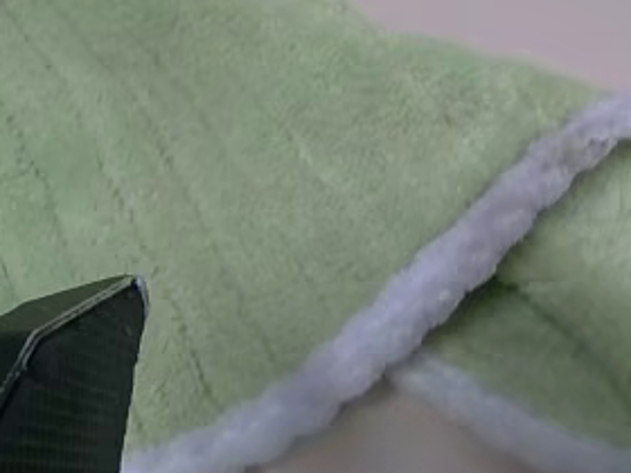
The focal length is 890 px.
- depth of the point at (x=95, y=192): 176 mm.
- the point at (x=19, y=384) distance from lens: 71 mm.
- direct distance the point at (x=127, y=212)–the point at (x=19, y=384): 103 mm.
